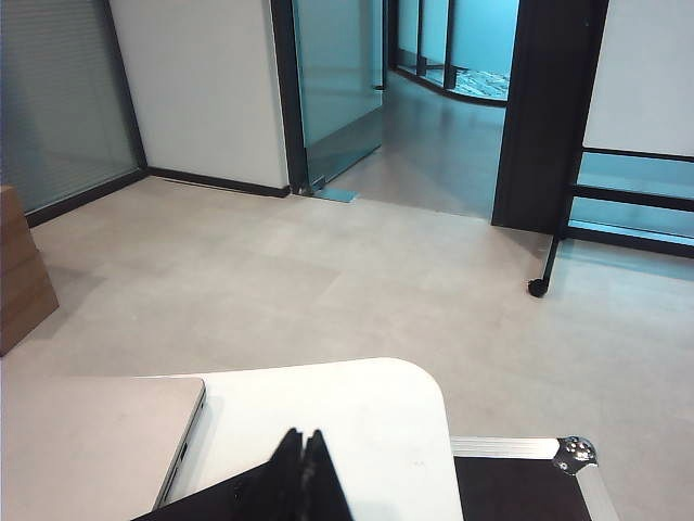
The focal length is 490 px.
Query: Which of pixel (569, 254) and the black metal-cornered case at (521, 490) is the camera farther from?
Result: pixel (569, 254)
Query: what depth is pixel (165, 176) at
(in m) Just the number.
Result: 2.95
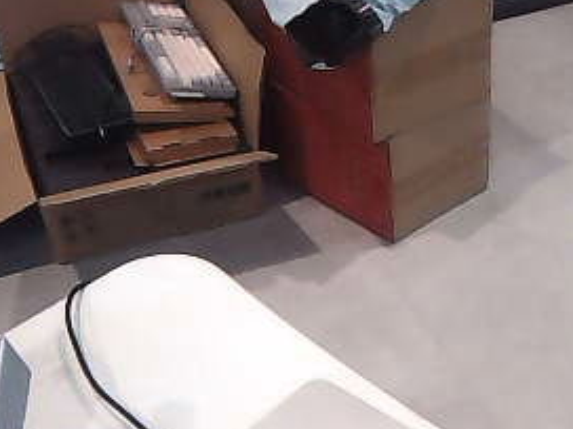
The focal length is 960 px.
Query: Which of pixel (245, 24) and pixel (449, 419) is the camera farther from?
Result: pixel (245, 24)
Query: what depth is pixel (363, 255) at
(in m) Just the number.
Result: 1.85
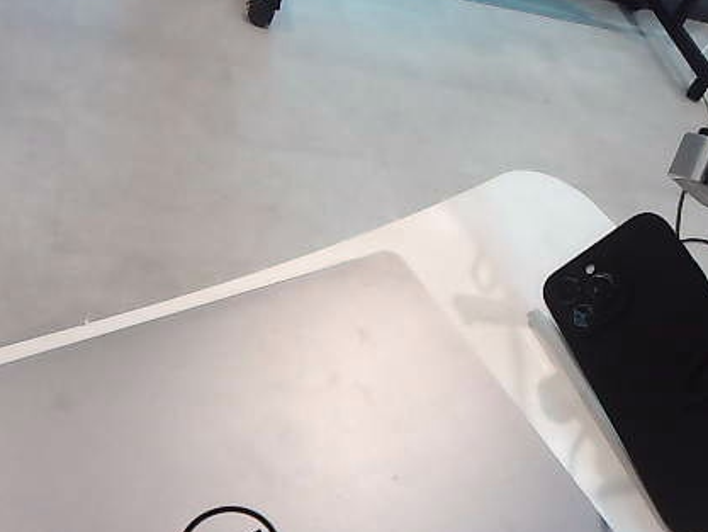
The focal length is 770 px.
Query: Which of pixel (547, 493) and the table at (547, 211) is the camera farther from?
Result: table at (547, 211)
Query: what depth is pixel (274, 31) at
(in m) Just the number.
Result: 1.86
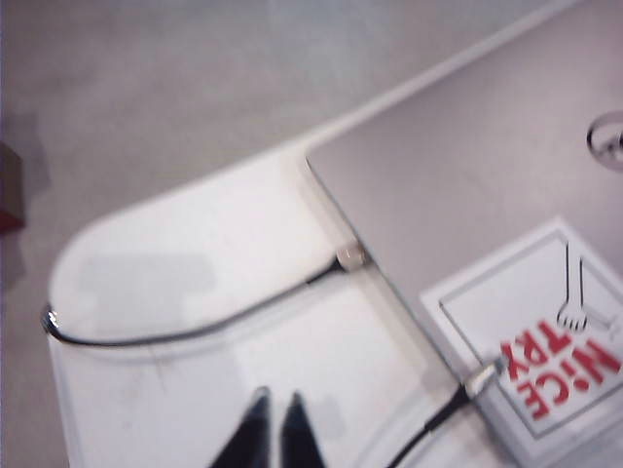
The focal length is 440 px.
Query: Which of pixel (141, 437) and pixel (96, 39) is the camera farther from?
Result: pixel (96, 39)
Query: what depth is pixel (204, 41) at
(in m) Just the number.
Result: 1.53
